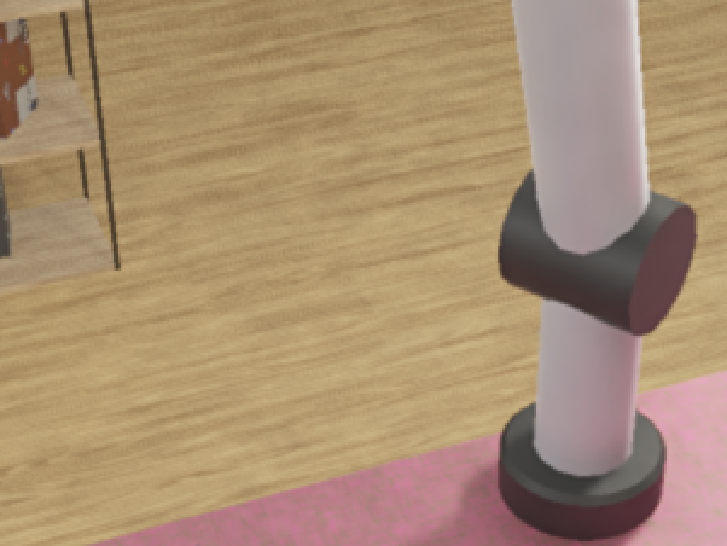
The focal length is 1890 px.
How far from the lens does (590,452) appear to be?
3.444 feet

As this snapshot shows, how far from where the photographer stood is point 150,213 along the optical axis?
9.599 feet

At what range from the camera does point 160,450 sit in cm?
249.0

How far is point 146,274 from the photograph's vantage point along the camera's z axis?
2.80 meters

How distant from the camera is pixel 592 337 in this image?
1000mm

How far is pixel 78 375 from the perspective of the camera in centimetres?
261.6

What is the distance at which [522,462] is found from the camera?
1070 millimetres

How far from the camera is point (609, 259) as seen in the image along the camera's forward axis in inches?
37.66
